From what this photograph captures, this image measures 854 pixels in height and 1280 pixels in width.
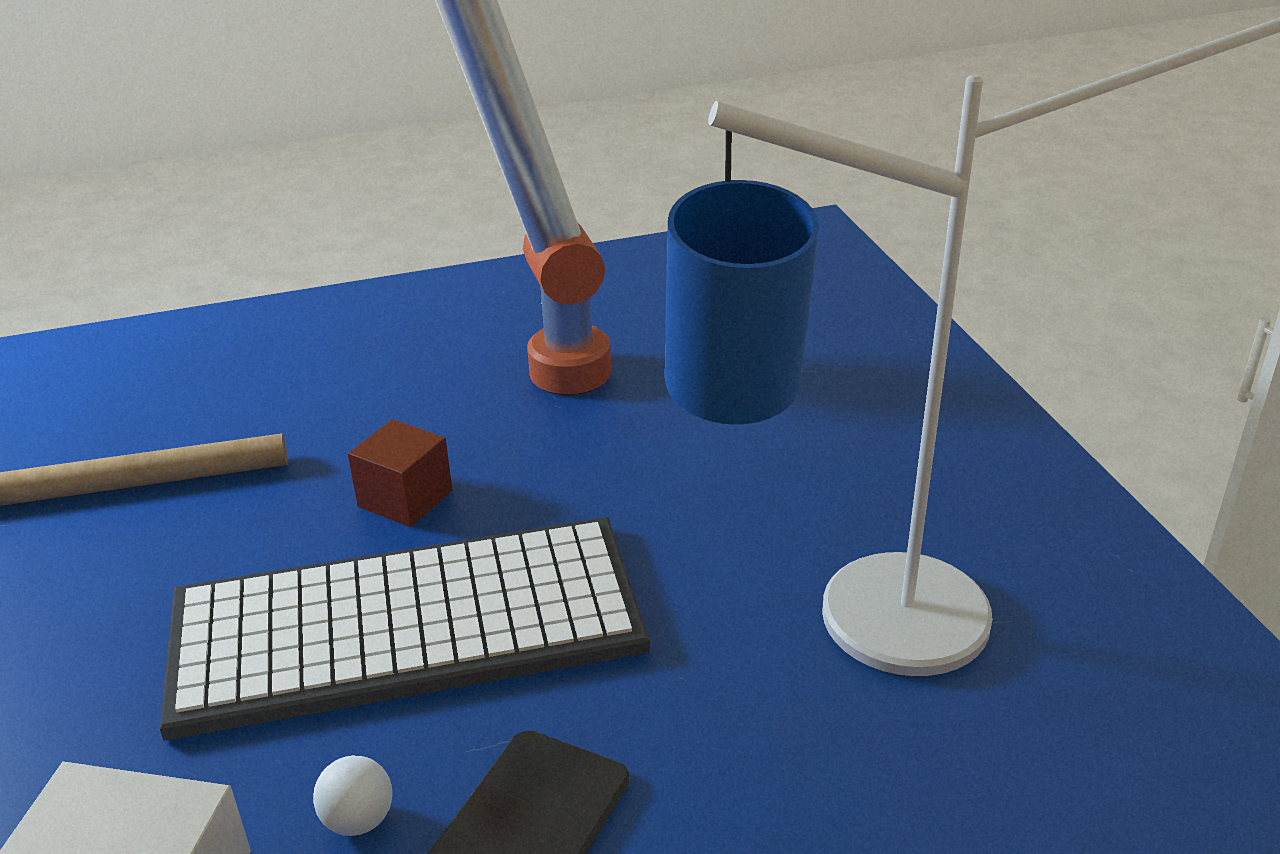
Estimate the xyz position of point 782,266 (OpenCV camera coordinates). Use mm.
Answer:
(67, -76, 611)

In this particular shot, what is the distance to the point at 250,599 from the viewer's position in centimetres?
85.6

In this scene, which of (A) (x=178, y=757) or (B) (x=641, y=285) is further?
(B) (x=641, y=285)

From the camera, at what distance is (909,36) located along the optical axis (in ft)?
13.194

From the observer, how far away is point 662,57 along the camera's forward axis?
380.9 centimetres

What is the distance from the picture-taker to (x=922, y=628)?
2.702ft

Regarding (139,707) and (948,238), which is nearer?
(948,238)

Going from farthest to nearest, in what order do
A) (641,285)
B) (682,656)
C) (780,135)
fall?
(641,285) → (682,656) → (780,135)

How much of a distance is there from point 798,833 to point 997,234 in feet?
8.315

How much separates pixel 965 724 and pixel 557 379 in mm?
450

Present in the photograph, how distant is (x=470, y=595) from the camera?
85.5 cm

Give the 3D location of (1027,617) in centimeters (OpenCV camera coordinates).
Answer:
(25.5, 12.5, 84.9)

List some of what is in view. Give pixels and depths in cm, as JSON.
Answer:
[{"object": "mug", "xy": [738, 306], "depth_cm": 62.3}, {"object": "cube", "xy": [400, 472], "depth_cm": 91.3}]

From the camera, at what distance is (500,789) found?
0.733 metres

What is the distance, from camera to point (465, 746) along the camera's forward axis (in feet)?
2.527

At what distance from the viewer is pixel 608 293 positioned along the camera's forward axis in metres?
1.222

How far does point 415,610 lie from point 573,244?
0.322 meters

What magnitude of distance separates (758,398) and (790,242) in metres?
0.082
